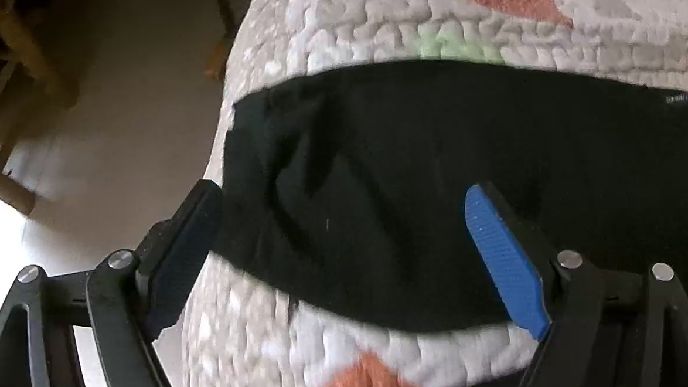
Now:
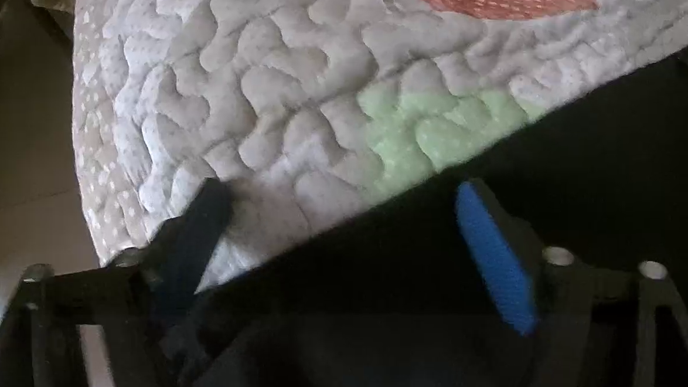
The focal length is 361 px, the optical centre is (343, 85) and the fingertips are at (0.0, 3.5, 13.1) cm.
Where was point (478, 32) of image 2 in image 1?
[487, 14]
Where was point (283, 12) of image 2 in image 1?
out of view
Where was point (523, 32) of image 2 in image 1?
[513, 22]
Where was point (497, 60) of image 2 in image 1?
[496, 33]
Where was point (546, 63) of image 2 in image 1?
[528, 46]
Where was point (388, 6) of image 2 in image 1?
out of view
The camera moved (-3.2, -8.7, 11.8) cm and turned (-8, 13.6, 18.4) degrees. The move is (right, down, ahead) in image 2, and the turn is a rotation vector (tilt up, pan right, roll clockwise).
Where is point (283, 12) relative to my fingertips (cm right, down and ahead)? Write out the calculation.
Match in image 1: out of view, so can't triangulate
Depth by eye ≈ 14.0 cm
Right of the camera = (x − centre x) × depth / focal length = (283 − 343) × 14.0 / 361 = -2.3 cm
Down from the camera = (y − centre y) × depth / focal length = (12 − 85) × 14.0 / 361 = -2.8 cm
From the fingertips = (right, down, depth) − fingertips = (-2.3, -2.8, 14.0) − (0.0, 3.5, 13.1) = (-2.3, -6.3, 0.9) cm
Between the fingers? no
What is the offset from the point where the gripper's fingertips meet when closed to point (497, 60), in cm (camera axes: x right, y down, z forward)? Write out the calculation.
Match in image 1: (496, 33)
Lens distortion: small
Without the rotation = (496, 33) rotated by (8, -13.6, -18.4) degrees = (377, -46)
Shift in x = 377 − 497 = -120 px
Pixels from centre = 377 − 343 = 34 px
Depth = (focal length × move right − pixels from centre × move ahead) / shift = (361 × (-3.2) − 34 × 11.8) / (-120) = (-1155.2 − 401.2) / (-120) = -1556.4 / (-120) = 13.0 cm
Right of the camera ≈ 5.9 cm
Down from the camera ≈ -1.0 cm
From the fingertips = (right, down, depth) − fingertips = (5.9, -1.0, 13.0) − (0.0, 3.5, 13.1) = (5.9, -4.5, -0.1) cm
Between the fingers? no
